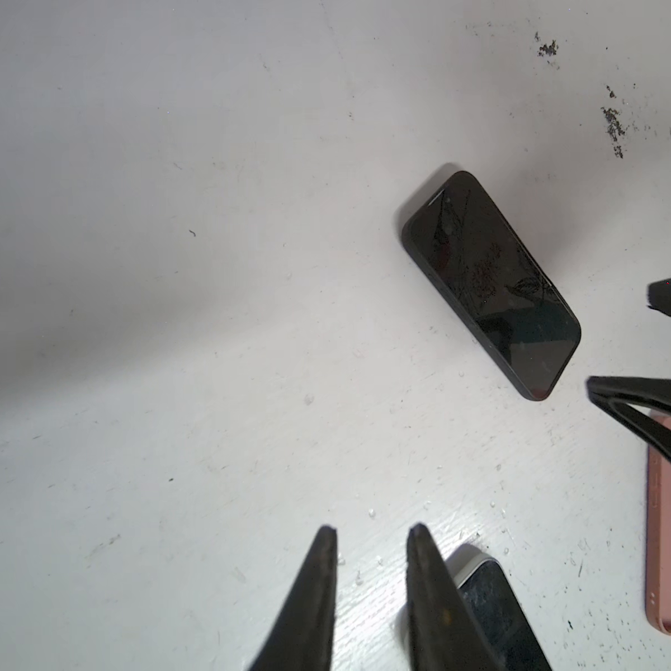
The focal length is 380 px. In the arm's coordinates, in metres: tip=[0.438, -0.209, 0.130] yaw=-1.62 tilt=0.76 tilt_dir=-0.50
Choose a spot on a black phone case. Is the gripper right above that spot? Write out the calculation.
Black phone case: at (461, 175)
Spot straight below the gripper: (284, 476)
Offset right in the picture ≈ 0.108 m
Offset up in the picture ≈ 0.176 m
Picture right, in the arm's axes = (cos(yaw), sin(yaw)) = (cos(-1.62), sin(-1.62)) = (-0.049, -0.999)
Picture up, in the arm's axes = (-sin(yaw), cos(yaw)) = (0.999, -0.049)
Move = offset right × picture right + offset up × picture up = 0.108 × (-0.049, -0.999) + 0.176 × (0.999, -0.049) = (0.171, -0.117) m
Goal = tip + move = (0.438, -0.209) + (0.171, -0.117) = (0.609, -0.326) m
Length of the move = √(0.171² + (-0.117)²) = 0.207 m
Lined up (within 0.02 m)? 0.207 ≥ 0.02, so no
